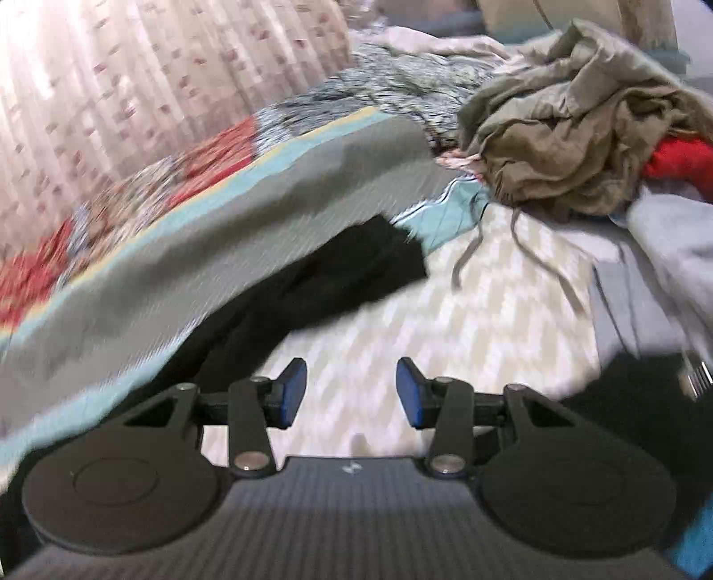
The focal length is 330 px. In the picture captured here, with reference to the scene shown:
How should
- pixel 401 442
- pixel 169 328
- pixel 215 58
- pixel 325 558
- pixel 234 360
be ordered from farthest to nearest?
pixel 215 58, pixel 169 328, pixel 234 360, pixel 401 442, pixel 325 558

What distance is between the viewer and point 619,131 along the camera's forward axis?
17.2 cm

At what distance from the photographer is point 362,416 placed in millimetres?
205

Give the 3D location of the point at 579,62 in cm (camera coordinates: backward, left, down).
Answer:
(-16.4, -17.0, -17.3)

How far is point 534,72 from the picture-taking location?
0.215m

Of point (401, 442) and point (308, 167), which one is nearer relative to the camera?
point (401, 442)

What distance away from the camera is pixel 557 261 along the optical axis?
0.227 metres

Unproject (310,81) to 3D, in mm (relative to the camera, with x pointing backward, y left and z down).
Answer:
(-916, 145, -674)

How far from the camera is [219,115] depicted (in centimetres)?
94.3

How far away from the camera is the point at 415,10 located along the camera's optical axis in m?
0.766

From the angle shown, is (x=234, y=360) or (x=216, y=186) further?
(x=216, y=186)

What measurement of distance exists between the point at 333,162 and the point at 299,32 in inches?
30.48

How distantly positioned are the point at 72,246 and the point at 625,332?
1.097 m

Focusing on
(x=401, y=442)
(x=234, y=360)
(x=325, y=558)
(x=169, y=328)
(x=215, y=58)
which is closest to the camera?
(x=325, y=558)

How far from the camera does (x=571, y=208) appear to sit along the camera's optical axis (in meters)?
0.232

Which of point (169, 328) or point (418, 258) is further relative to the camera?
point (169, 328)

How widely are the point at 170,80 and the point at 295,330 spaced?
1081 millimetres

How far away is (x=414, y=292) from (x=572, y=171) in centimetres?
16.7

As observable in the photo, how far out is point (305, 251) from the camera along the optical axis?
386 millimetres

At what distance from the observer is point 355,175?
450mm

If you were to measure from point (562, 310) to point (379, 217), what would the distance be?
207mm

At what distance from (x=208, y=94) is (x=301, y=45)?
34.4 cm

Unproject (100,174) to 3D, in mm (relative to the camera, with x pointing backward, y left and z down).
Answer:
(-861, 892, -409)
